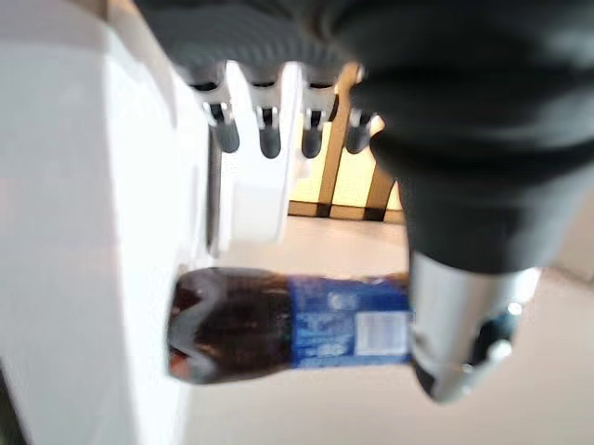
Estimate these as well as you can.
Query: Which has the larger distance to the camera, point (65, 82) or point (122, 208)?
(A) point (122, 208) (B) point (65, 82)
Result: (A)
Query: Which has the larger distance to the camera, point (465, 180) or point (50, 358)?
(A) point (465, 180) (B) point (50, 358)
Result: (B)
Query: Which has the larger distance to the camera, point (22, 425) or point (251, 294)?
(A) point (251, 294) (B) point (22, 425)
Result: (A)
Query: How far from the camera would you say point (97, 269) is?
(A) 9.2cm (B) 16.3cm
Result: (A)
